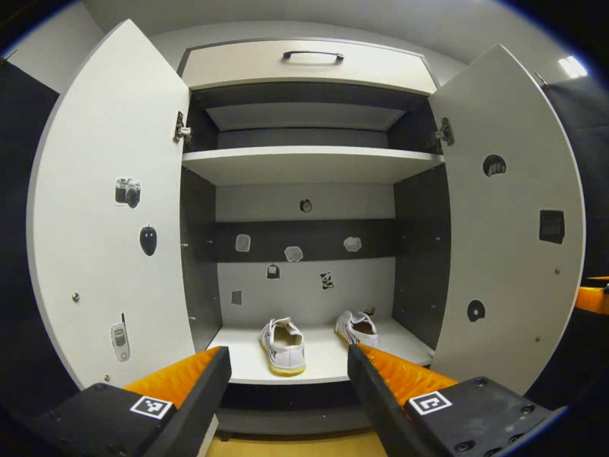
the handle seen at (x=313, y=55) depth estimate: 35 cm
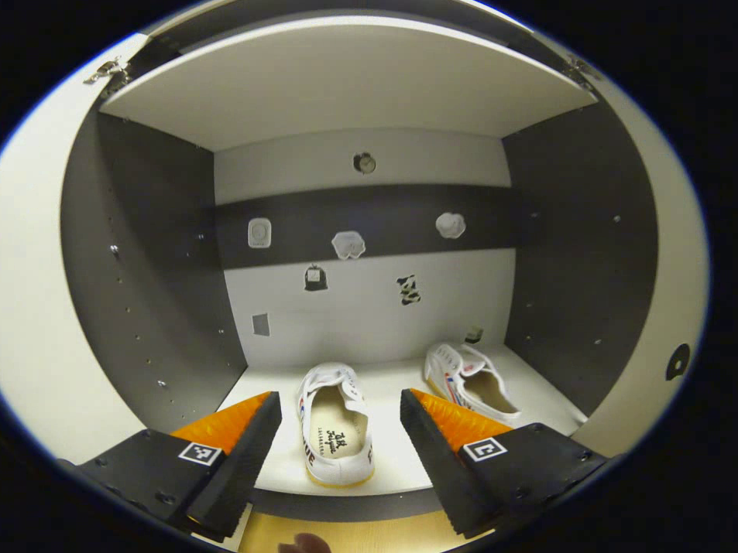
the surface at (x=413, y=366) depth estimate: 39 cm
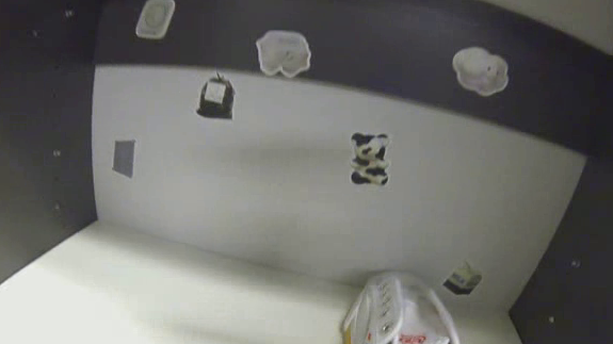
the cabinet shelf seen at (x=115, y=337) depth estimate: 19 cm
